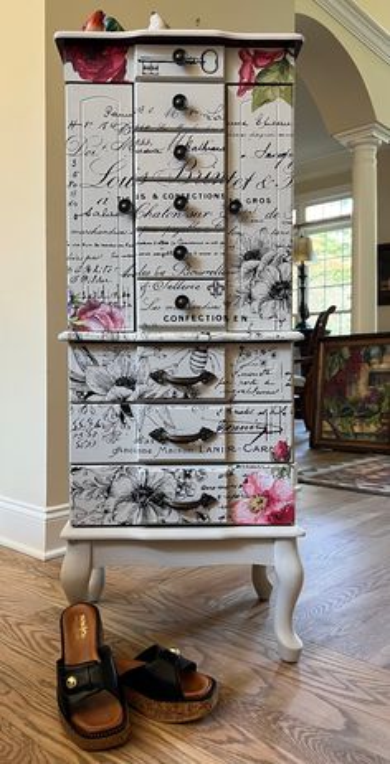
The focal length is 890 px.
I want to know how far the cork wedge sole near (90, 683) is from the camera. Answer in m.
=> 1.31
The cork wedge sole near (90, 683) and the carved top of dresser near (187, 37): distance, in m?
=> 1.02
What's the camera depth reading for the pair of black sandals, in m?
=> 1.35
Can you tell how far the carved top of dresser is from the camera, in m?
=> 1.44
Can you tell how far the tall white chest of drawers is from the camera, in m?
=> 1.48
